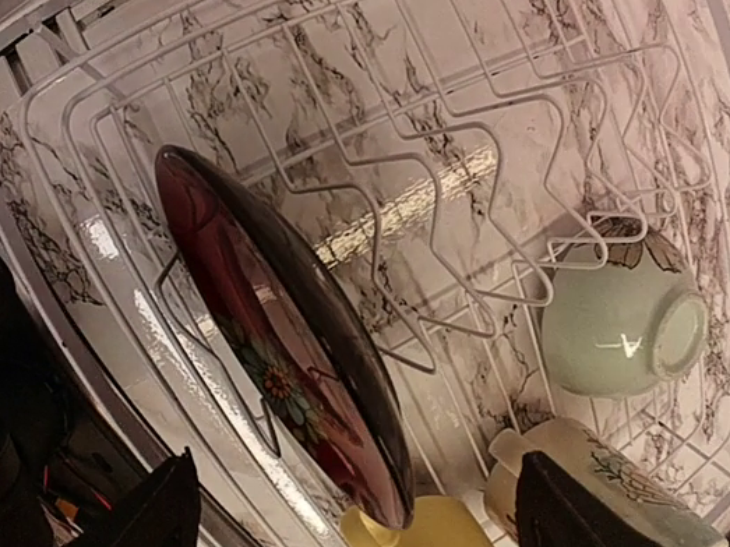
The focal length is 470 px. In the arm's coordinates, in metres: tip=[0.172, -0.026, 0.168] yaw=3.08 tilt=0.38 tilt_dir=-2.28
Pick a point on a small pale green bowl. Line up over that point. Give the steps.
Small pale green bowl: at (627, 323)
Going straight down, the gripper lands at: (287, 299)
Gap right in the picture ≈ 0.169 m
Gap up in the picture ≈ -0.012 m
Picture right, in the arm's axes = (cos(yaw), sin(yaw)) = (cos(3.08), sin(3.08)) = (-0.998, 0.062)
Picture up, in the arm's axes = (-sin(yaw), cos(yaw)) = (-0.062, -0.998)
Move = gap right × picture right + gap up × picture up = 0.169 × (-0.998, 0.062) + (-0.012) × (-0.062, -0.998) = (-0.168, 0.022) m
Target = tip + move = (0.172, -0.026) + (-0.168, 0.022) = (0.004, -0.004) m
Length of the move = √((-0.168)² + 0.022²) = 0.169 m
Lined up to begin with (within 0.02 m)? 0.169 ≥ 0.02, so no
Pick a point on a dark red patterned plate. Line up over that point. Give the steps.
Dark red patterned plate: at (341, 376)
Going straight down, the gripper lands at: (287, 299)
Gap right in the picture ≈ 0.000 m
Gap up in the picture ≈ 0.021 m (as if seen from straight overhead; perspective puts the point's pixel below the landing spot)
Picture right, in the arm's axes = (cos(yaw), sin(yaw)) = (cos(3.08), sin(3.08)) = (-0.998, 0.062)
Picture up, in the arm's axes = (-sin(yaw), cos(yaw)) = (-0.062, -0.998)
Move = gap right × picture right + gap up × picture up = 0.000 × (-0.998, 0.062) + 0.021 × (-0.062, -0.998) = (-0.001, -0.021) m
Target = tip + move = (0.172, -0.026) + (-0.001, -0.021) = (0.171, -0.047) m
Length of the move = √((-0.001)² + (-0.021)²) = 0.021 m
Lined up to begin with (within 0.02 m)? 0.021 ≥ 0.02, so no
